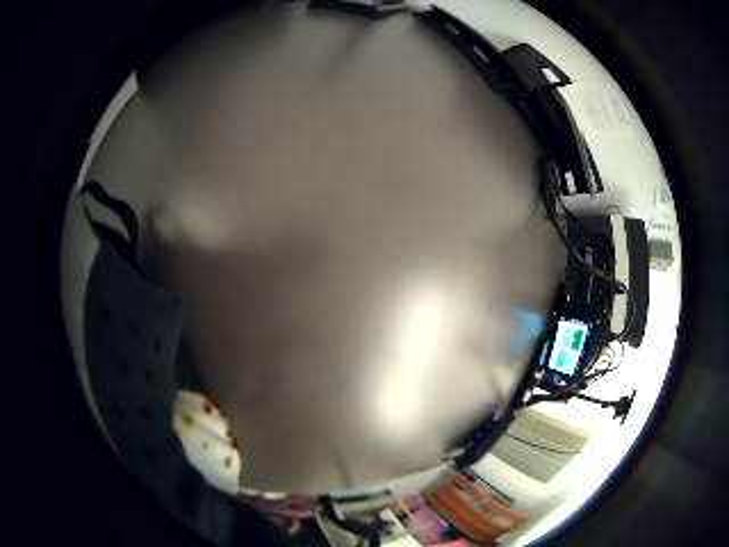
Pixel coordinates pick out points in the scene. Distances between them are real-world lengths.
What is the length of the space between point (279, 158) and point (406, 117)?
0.171ft

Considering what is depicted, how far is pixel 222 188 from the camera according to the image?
46 mm

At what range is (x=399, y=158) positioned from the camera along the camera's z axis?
2.41 inches

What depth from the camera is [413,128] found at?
5.8 centimetres

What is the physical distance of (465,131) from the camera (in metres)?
0.064

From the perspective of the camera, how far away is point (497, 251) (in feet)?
0.305

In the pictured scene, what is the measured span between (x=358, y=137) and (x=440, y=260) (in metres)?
0.065

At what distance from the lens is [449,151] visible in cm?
6.5

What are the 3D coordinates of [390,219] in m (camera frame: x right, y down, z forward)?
(0.009, -0.018, 0.070)

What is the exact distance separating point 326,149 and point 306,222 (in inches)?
1.09

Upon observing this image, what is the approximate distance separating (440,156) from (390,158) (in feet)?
0.082

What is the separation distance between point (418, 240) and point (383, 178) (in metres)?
0.029

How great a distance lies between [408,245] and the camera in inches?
2.80

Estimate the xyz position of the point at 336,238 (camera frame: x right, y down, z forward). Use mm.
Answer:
(-13, -10, 65)

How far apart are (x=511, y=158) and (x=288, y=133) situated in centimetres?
12.3

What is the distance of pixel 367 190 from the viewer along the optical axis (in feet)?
0.208

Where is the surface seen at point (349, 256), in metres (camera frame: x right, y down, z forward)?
(-0.008, -0.003, 0.067)

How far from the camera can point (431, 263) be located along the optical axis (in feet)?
0.260
